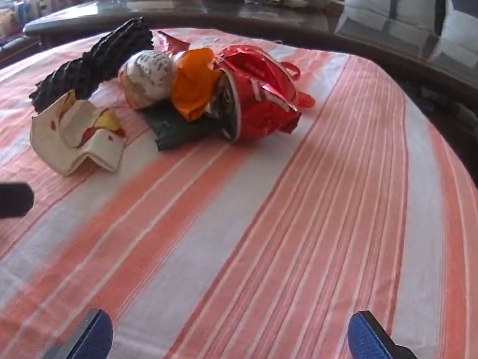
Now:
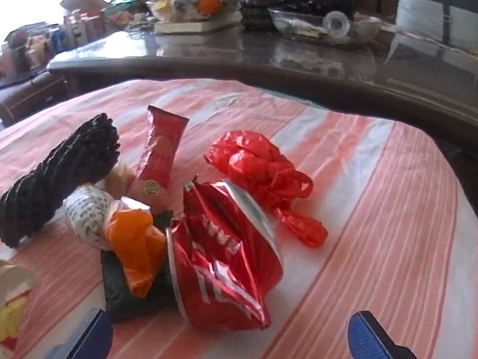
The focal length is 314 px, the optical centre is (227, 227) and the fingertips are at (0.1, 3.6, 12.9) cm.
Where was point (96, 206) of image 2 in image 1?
[165, 54]
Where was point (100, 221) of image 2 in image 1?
[170, 60]
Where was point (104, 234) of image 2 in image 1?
[173, 69]
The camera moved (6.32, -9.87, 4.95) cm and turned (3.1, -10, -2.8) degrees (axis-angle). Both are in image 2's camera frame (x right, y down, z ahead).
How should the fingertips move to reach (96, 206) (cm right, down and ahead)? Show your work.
Match in image 1: (165, 54)
Lens distortion: large, but it has little effect on this depth
Without the rotation = (165, 54) rotated by (-3.1, 10, 2.8) degrees = (229, 77)
Shift in x = 229 − 96 = 133 px
Pixels from centre = 229 − 227 = 2 px
Depth = (focal length × move right − pixels from centre × move ahead) / shift = (314 × 6.32 − 2 × 4.95) / 133 = (1984.48 − 9.9) / 133 = 1974.58 / 133 = 14.8 cm
Right of the camera ≈ -6.6 cm
Down from the camera ≈ -1.0 cm
From the fingertips = (right, down, depth) − fingertips = (-6.6, -1.0, 14.8) − (0.1, 3.6, 12.9) = (-6.7, -4.6, 1.9) cm
Is that point where the fingertips would close? no
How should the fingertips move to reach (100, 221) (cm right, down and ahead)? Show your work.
Match in image 1: (170, 60)
Lens distortion: too large to triangulate
Depth ≈ 14.8 cm
Right of the camera ≈ -6.4 cm
Down from the camera ≈ -0.3 cm
From the fingertips = (right, down, depth) − fingertips = (-6.4, -0.3, 14.8) − (0.1, 3.6, 12.9) = (-6.5, -3.9, 1.9) cm
Is that point where the fingertips would close? no
